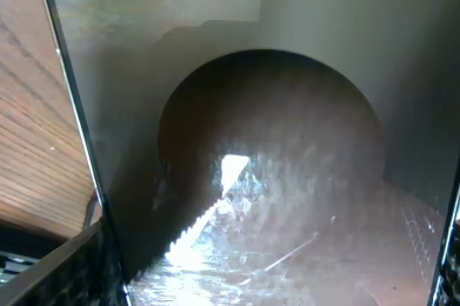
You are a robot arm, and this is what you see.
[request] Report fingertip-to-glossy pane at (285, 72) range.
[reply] 4.6 centimeters
